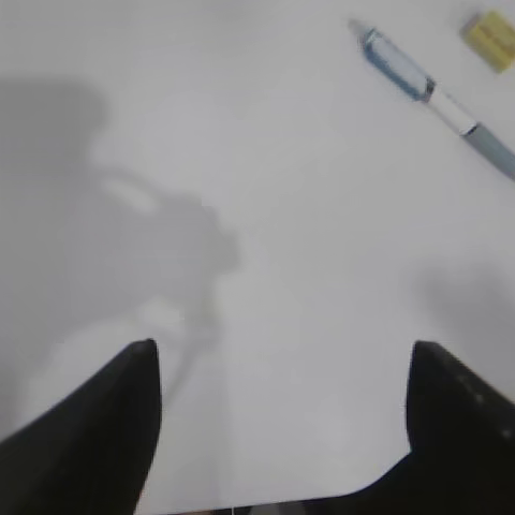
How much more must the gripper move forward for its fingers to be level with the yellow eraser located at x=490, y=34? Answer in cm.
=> 23.6 cm.
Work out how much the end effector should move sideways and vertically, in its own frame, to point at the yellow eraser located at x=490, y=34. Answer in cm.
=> Right: 12.6 cm and up: 7.2 cm.
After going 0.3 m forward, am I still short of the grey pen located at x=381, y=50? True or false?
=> False.
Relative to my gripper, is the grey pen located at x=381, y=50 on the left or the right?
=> Right.
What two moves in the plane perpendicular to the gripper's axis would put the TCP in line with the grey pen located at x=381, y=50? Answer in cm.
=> Right: 6.0 cm and up: 6.4 cm.
